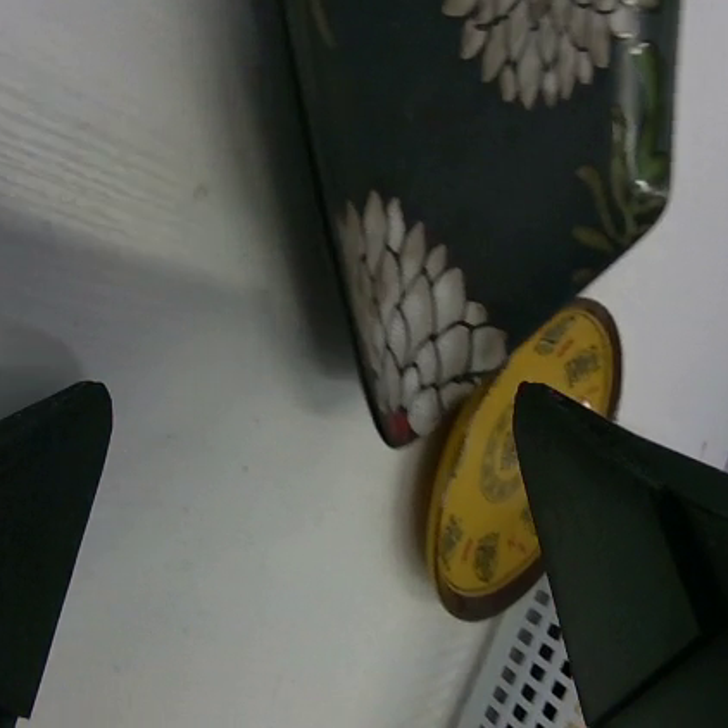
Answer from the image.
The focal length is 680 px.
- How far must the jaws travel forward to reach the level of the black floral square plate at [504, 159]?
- Along the tool axis, the black floral square plate at [504, 159] sits beyond the tool tip by 3.9 in.
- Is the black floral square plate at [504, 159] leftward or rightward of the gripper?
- To line up with the black floral square plate at [504, 159], the gripper must shift right.
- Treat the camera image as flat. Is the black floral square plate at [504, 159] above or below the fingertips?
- In the camera image, the black floral square plate at [504, 159] is above the fingertips.
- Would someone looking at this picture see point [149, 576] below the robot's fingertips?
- Yes.
